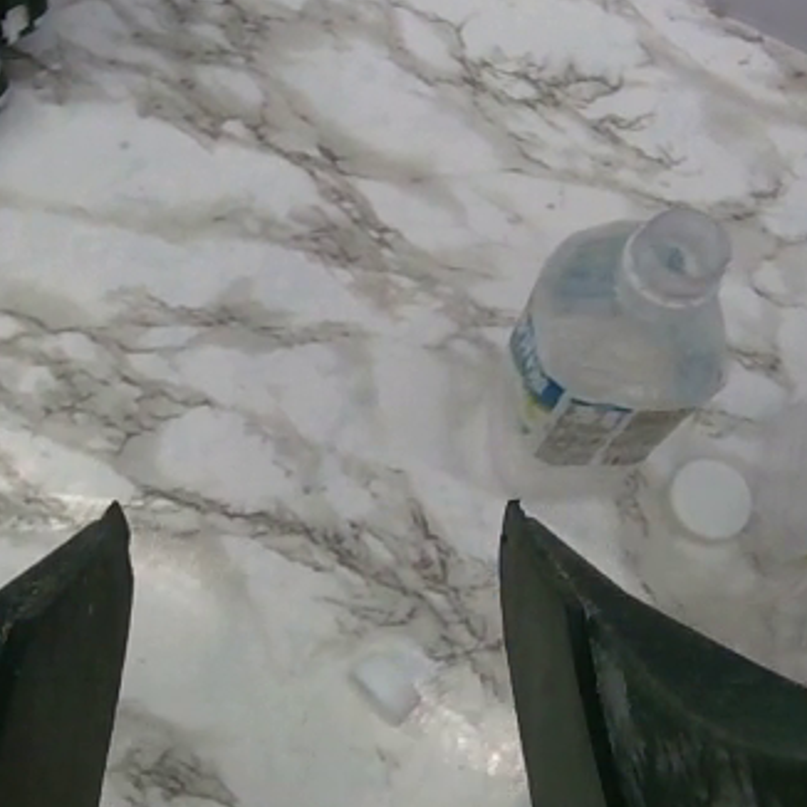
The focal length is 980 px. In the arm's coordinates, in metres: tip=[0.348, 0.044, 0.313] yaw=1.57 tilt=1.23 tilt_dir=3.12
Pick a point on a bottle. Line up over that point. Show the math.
Bottle: at (615, 345)
Going straight down, the gripper lands at: (317, 697)
Offset right in the image ≈ 0.098 m
Offset up in the image ≈ 0.099 m
Image right, in the arm's axes = (cos(yaw), sin(yaw)) = (cos(1.57), sin(1.57)) = (0.001, 1.000)
Image up, in the arm's axes = (-sin(yaw), cos(yaw)) = (-1.000, 0.001)
Move = offset right × image right + offset up × image up = 0.098 × (0.001, 1.000) + 0.099 × (-1.000, 0.001) = (-0.099, 0.098) m
Target = tip + move = (0.348, 0.044) + (-0.099, 0.098) = (0.249, 0.142) m
Distance to move = √((-0.099)² + 0.098²) = 0.139 m
Lined up already (within 0.02 m)? 0.139 ≥ 0.02, so no
